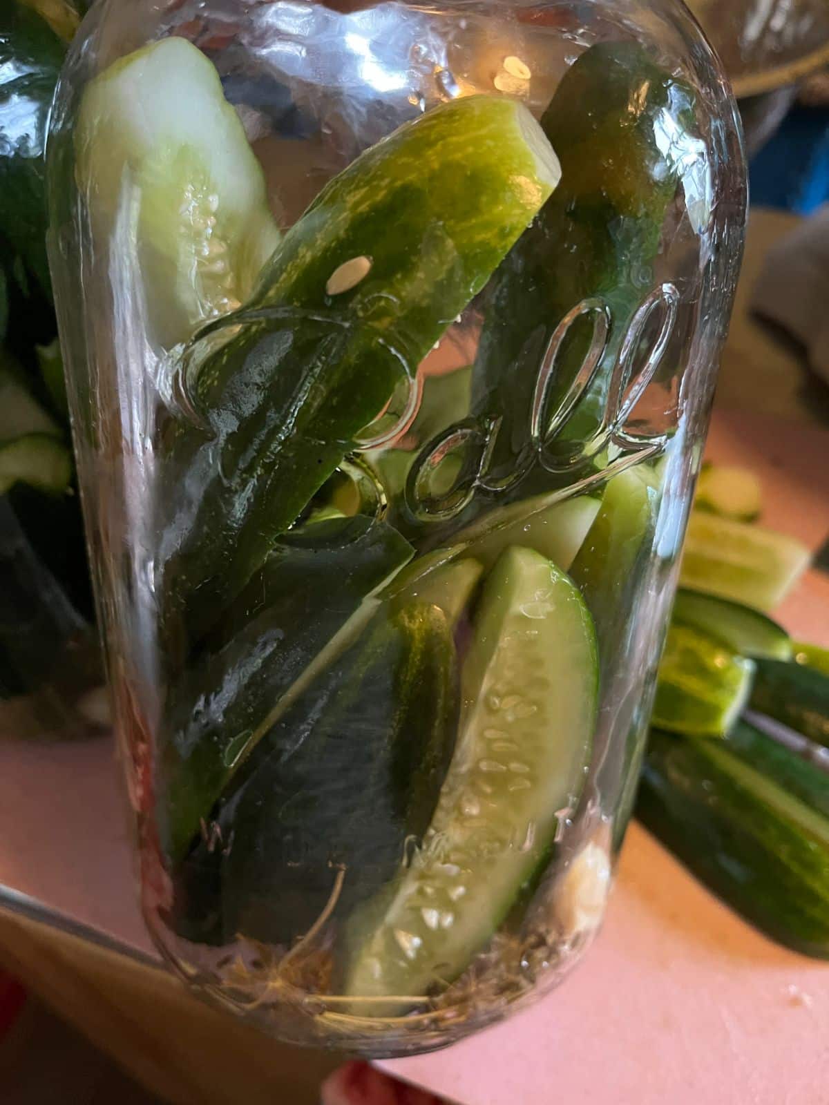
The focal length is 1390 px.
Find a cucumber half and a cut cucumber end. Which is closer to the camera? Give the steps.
Cucumber half: pixel (492, 782), depth ≈ 26.5 cm
Cut cucumber end: pixel (740, 561), depth ≈ 44.3 cm
Compare the depths: 26.5 < 44.3
Answer: cucumber half
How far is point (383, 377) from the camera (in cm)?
22.9
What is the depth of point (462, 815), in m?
0.267
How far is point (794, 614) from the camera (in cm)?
45.3
